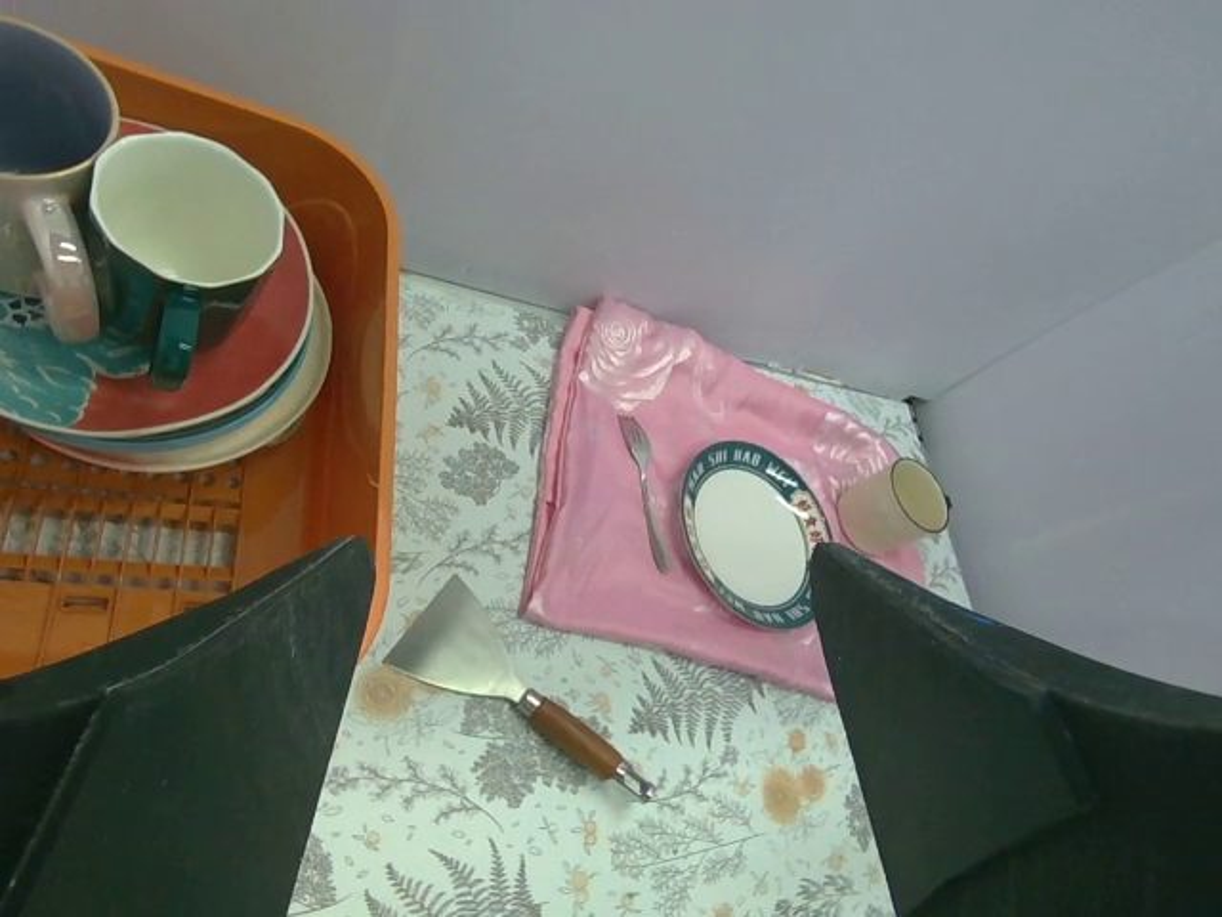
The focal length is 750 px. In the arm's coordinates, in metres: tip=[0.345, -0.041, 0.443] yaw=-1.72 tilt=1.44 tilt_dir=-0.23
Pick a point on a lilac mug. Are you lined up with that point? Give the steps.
Lilac mug: pixel (42, 134)
Where the gripper would land, going straight down: (247, 795)
Offset right in the image ≈ -0.200 m
Offset up in the image ≈ 0.294 m
Image right, in the arm's axes = (cos(yaw), sin(yaw)) = (cos(-1.72), sin(-1.72)) = (-0.149, -0.989)
Image up, in the arm's axes = (-sin(yaw), cos(yaw)) = (0.989, -0.149)
Move = offset right × image right + offset up × image up = -0.200 × (-0.149, -0.989) + 0.294 × (0.989, -0.149) = (0.321, 0.154) m
Target = tip + move = (0.345, -0.041) + (0.321, 0.154) = (0.666, 0.113) m
Distance to move = √(0.321² + 0.154²) = 0.356 m
Lined up (within 0.02 m)? 0.356 ≥ 0.02, so no
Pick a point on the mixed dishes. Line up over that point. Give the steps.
Mixed dishes: pixel (230, 363)
Where the gripper would land, going straight down: (247, 795)
Offset right in the image ≈ -0.080 m
Offset up in the image ≈ 0.215 m
Image right, in the arm's axes = (cos(yaw), sin(yaw)) = (cos(-1.72), sin(-1.72)) = (-0.149, -0.989)
Image up, in the arm's axes = (-sin(yaw), cos(yaw)) = (0.989, -0.149)
Move = offset right × image right + offset up × image up = -0.080 × (-0.149, -0.989) + 0.215 × (0.989, -0.149) = (0.225, 0.047) m
Target = tip + move = (0.345, -0.041) + (0.225, 0.047) = (0.570, 0.006) m
Distance to move = √(0.225² + 0.047²) = 0.230 m
Already lined up (within 0.02 m)? 0.230 ≥ 0.02, so no
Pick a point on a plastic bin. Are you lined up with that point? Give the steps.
Plastic bin: pixel (363, 287)
Where the gripper would land, going straight down: (247, 795)
Offset right in the image ≈ -0.016 m, after correcting for the viewing angle (in raw pixels, the point is right of the landing spot)
Offset up in the image ≈ 0.304 m
Image right, in the arm's axes = (cos(yaw), sin(yaw)) = (cos(-1.72), sin(-1.72)) = (-0.149, -0.989)
Image up, in the arm's axes = (-sin(yaw), cos(yaw)) = (0.989, -0.149)
Move = offset right × image right + offset up × image up = -0.016 × (-0.149, -0.989) + 0.304 × (0.989, -0.149) = (0.303, -0.029) m
Target = tip + move = (0.345, -0.041) + (0.303, -0.029) = (0.648, -0.070) m
Distance to move = √(0.303² + (-0.029)²) = 0.304 m
Lined up (within 0.02 m)? 0.304 ≥ 0.02, so no
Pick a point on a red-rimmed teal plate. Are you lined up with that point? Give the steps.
Red-rimmed teal plate: pixel (268, 325)
Where the gripper would land, going straight down: (247, 795)
Offset right in the image ≈ -0.066 m, after correcting for the viewing angle (in raw pixels, the point is right of the landing spot)
Offset up in the image ≈ 0.246 m
Image right, in the arm's axes = (cos(yaw), sin(yaw)) = (cos(-1.72), sin(-1.72)) = (-0.149, -0.989)
Image up, in the arm's axes = (-sin(yaw), cos(yaw)) = (0.989, -0.149)
Move = offset right × image right + offset up × image up = -0.066 × (-0.149, -0.989) + 0.246 × (0.989, -0.149) = (0.253, 0.029) m
Target = tip + move = (0.345, -0.041) + (0.253, 0.029) = (0.598, -0.012) m
Distance to move = √(0.253² + 0.029²) = 0.255 m
Lined up (within 0.02 m)? 0.255 ≥ 0.02, so no
